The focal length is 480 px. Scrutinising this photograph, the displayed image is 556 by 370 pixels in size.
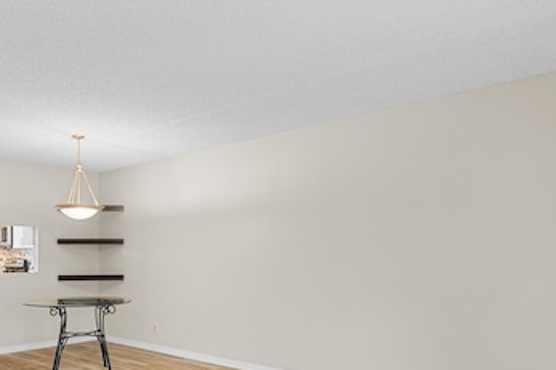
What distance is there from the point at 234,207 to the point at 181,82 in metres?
2.13

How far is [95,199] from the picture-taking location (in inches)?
267

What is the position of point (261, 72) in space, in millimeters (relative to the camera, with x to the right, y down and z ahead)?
(-133, -779, 3450)

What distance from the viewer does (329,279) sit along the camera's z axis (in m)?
4.60

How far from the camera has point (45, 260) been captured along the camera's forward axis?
6.19 metres

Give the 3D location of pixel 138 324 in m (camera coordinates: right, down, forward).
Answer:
(-1.91, 1.90, 6.15)

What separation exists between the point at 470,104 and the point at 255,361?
320cm

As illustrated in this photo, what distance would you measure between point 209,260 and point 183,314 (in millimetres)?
802

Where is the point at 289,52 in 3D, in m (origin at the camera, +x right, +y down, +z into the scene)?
(0.05, -0.83, 3.13)

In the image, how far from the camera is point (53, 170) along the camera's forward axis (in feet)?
21.2

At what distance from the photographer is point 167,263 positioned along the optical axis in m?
5.93

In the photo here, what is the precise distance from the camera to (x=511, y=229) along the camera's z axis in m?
3.77

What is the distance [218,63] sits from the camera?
3232mm

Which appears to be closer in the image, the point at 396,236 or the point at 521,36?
the point at 521,36

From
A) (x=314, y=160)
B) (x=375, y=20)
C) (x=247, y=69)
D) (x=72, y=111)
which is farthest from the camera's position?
(x=314, y=160)

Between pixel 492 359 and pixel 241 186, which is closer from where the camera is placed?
pixel 492 359

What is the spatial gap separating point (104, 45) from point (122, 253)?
4.22 meters

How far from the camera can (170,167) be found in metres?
6.07

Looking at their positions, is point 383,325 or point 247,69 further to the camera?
point 383,325

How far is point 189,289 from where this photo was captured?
565 centimetres

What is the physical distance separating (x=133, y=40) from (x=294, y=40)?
0.96 meters

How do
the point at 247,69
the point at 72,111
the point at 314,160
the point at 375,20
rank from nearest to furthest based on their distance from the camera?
the point at 375,20, the point at 247,69, the point at 72,111, the point at 314,160

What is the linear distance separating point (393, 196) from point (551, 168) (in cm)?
116
